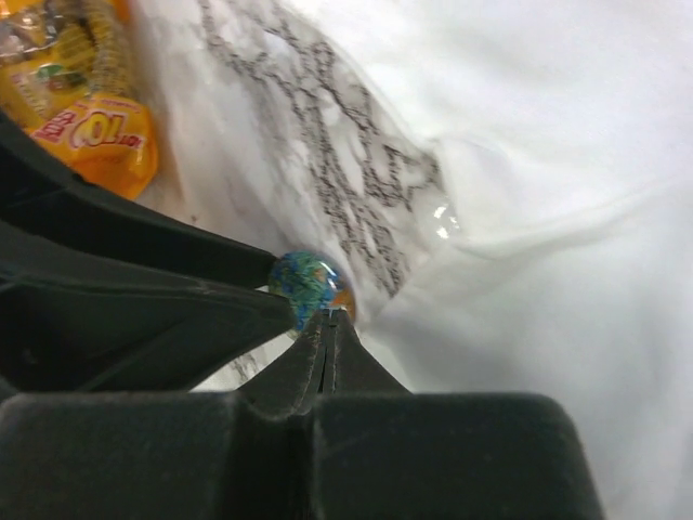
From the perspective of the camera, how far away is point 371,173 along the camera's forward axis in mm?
147

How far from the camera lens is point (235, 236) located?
0.206 m

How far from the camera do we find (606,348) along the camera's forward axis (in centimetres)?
10.7

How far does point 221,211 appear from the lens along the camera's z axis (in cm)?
20.9

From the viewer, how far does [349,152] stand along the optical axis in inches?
5.97

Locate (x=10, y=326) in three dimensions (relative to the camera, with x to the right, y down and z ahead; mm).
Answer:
(-95, 18, 118)

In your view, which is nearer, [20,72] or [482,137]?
[482,137]

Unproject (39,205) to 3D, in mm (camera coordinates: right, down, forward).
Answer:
(-103, -19, 139)

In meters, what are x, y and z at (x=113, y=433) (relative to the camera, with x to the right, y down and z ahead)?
(-0.018, 0.013, 0.032)

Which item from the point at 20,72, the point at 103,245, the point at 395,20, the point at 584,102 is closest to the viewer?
the point at 584,102

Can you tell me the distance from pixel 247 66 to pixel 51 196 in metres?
0.090

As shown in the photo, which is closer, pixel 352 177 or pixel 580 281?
pixel 580 281

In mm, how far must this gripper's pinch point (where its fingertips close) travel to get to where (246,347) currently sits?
34

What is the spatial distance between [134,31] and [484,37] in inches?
7.78

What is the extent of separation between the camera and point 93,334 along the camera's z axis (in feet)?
0.426

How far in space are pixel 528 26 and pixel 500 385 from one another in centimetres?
9.9

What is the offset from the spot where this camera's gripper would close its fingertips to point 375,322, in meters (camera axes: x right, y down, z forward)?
(0.016, 0.003, 0.010)

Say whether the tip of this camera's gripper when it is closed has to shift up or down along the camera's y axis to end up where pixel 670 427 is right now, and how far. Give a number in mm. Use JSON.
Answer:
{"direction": "down", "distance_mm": 21}

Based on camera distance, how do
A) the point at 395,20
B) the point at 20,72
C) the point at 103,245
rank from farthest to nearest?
the point at 20,72 > the point at 103,245 > the point at 395,20

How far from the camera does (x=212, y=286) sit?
142mm

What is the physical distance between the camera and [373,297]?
0.158m

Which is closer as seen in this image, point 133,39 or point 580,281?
point 580,281

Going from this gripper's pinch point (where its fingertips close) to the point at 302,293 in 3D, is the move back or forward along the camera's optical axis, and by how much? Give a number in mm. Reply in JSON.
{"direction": "forward", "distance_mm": 20}

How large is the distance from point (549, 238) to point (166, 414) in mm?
101

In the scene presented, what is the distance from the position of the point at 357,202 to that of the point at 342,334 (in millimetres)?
57

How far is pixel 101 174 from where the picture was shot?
0.209 meters
